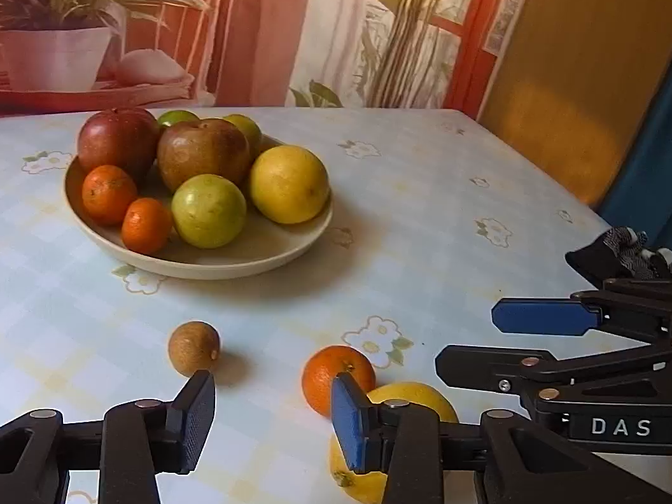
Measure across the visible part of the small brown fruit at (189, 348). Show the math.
Physical span: about 2.5 cm
Edge pixels: (168, 356), (219, 338)
Apparent span = sqrt((219 - 168)^2 + (356 - 338)^2) = 54 px
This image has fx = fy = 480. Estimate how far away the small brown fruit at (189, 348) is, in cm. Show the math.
Distance = focal length * physical span / apparent span = 480 * 2.5 / 54 = 22.2 cm
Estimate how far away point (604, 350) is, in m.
0.270
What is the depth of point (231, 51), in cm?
53.6
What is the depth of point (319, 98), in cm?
63.3
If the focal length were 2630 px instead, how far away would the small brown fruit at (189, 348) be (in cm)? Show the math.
Distance = focal length * physical span / apparent span = 2630 * 2.5 / 54 = 121.8 cm
